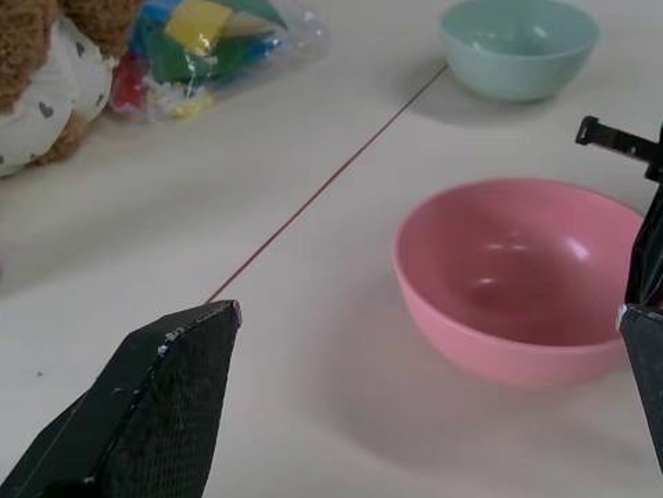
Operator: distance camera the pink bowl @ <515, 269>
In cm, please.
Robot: 28.8 centimeters from the camera.
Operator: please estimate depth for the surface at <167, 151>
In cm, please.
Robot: 42.5 centimeters, roughly.
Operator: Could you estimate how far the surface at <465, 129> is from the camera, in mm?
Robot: It's 422 millimeters away.
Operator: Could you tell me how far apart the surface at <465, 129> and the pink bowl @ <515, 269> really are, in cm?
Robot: I get 17.0 centimeters.
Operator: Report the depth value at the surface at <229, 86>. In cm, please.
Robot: The surface at <229, 86> sits about 48.8 centimeters away.
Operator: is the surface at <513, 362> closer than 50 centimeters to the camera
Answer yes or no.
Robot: Yes
